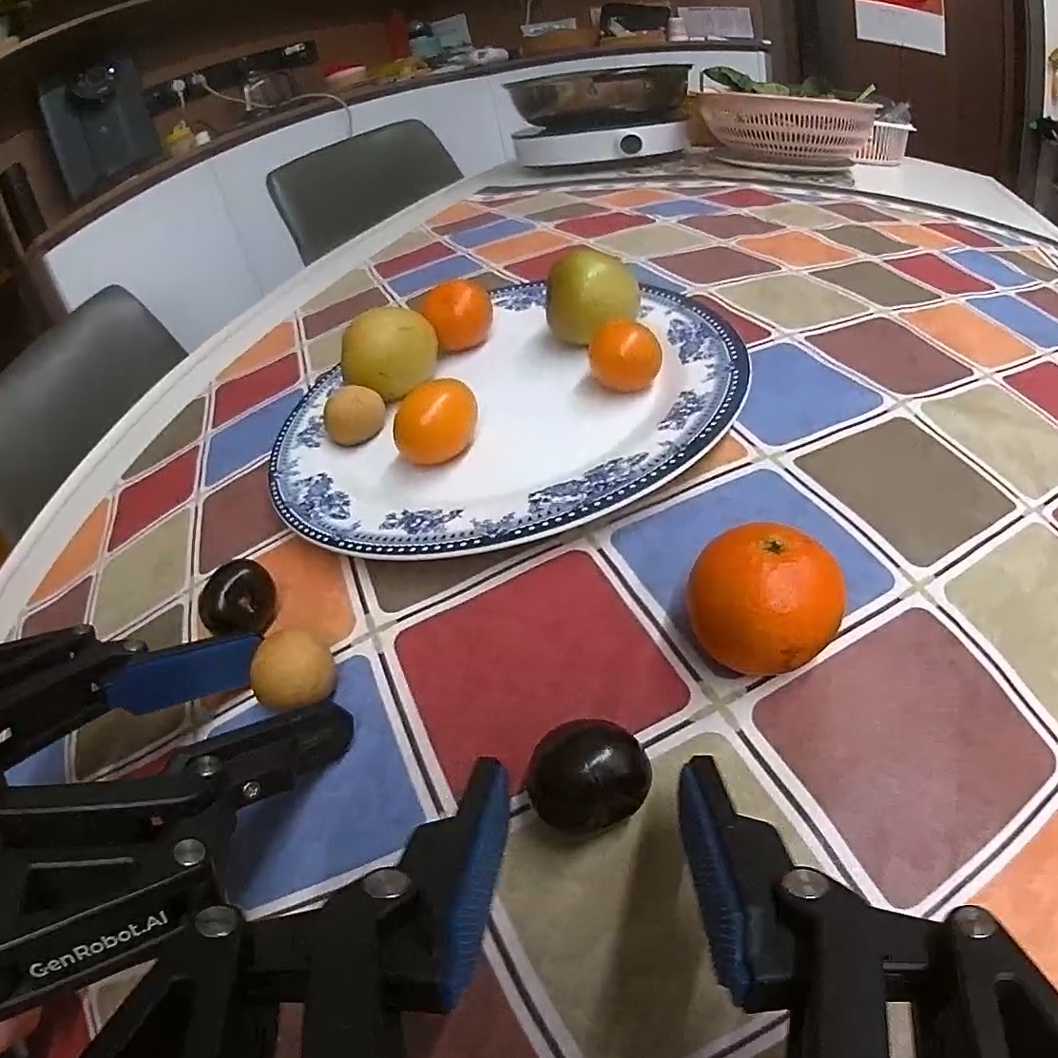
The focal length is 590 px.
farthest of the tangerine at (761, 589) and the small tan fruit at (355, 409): The small tan fruit.
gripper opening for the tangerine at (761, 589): 40 millimeters.
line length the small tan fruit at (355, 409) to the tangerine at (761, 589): 192 millimeters.
